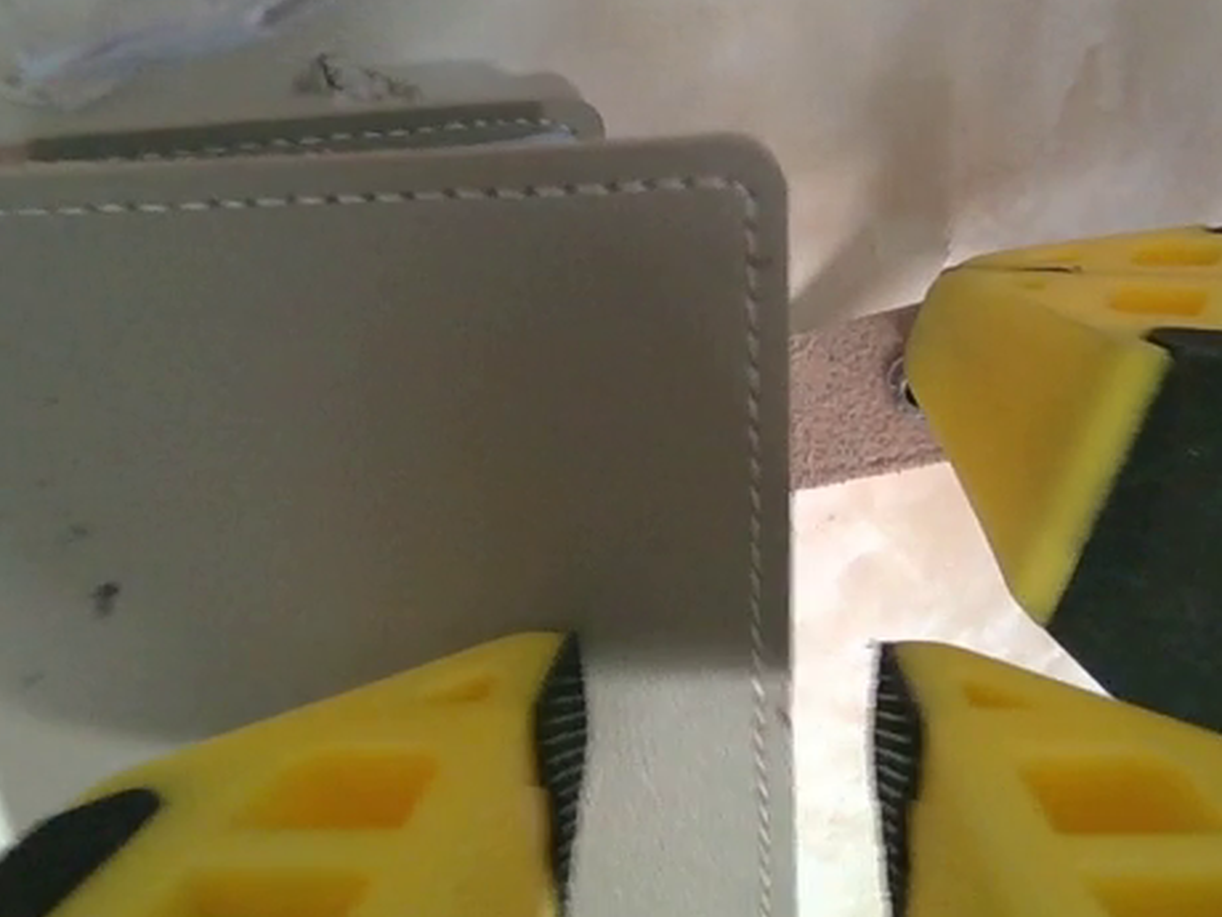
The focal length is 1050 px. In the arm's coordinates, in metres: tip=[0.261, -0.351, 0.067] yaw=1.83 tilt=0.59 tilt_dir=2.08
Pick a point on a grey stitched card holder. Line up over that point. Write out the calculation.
Grey stitched card holder: pixel (264, 429)
Spot straight below the gripper: (730, 688)
Gap right in the picture ~ -0.032 m
Gap up in the picture ~ 0.023 m
Picture right, in the arm's axes = (cos(yaw), sin(yaw)) = (cos(1.83), sin(1.83)) = (-0.256, 0.967)
Picture up, in the arm's axes = (-sin(yaw), cos(yaw)) = (-0.967, -0.256)
Move = gap right * picture right + gap up * picture up = -0.032 * (-0.256, 0.967) + 0.023 * (-0.967, -0.256) = (-0.014, -0.037) m
Target = tip + move = (0.261, -0.351) + (-0.014, -0.037) = (0.247, -0.388) m
Distance to move = sqrt((-0.014)**2 + (-0.037)**2) = 0.040 m
Lined up already (within 0.02 m)? 0.040 >= 0.02, so no
